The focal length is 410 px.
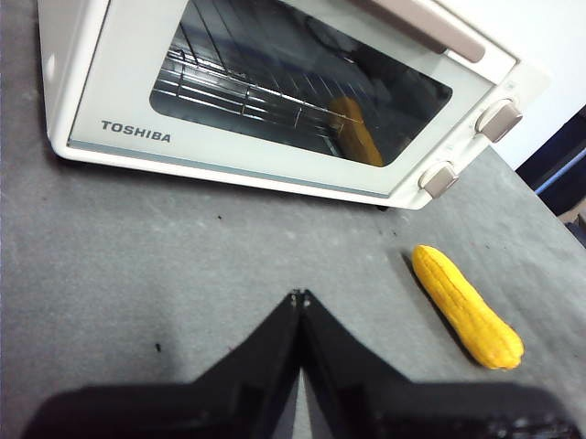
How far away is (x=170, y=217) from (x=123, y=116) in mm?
78

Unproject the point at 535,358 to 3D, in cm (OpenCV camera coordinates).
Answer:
(24.3, 14.3, 43.2)

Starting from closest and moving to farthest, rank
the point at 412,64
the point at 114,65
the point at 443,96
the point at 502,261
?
the point at 114,65
the point at 412,64
the point at 443,96
the point at 502,261

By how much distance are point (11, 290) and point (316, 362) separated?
6.92 inches

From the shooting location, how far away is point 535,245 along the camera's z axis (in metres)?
0.672

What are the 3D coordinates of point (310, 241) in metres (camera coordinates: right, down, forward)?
(0.009, 0.019, 0.353)

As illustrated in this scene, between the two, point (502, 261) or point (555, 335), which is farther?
point (502, 261)

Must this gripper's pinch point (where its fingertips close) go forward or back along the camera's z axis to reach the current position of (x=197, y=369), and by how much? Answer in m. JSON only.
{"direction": "forward", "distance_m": 0.099}

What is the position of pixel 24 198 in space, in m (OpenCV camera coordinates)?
(-0.153, -0.012, 0.232)

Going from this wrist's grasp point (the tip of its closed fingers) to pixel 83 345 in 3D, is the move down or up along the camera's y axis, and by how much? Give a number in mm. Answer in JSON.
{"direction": "down", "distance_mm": 30}

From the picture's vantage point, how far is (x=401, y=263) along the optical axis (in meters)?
0.411

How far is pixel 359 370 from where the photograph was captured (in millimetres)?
82

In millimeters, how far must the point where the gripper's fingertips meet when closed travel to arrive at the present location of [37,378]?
133

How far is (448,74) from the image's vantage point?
303 mm

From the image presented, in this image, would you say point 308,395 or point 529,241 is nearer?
point 308,395

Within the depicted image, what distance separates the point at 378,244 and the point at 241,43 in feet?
0.809

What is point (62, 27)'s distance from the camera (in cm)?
22.1

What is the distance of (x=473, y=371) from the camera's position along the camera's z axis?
359 millimetres

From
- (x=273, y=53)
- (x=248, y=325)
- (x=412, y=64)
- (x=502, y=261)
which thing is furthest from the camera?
(x=502, y=261)

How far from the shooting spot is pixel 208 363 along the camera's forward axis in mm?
227

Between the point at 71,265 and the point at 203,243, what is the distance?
0.083m

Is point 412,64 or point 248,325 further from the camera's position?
point 412,64

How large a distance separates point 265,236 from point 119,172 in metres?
0.113

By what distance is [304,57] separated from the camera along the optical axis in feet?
0.809

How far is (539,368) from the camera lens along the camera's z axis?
1.390ft

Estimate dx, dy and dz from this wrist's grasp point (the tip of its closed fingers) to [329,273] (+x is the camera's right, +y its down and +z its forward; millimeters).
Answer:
(23, 14, 215)

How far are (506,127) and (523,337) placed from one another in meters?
0.232
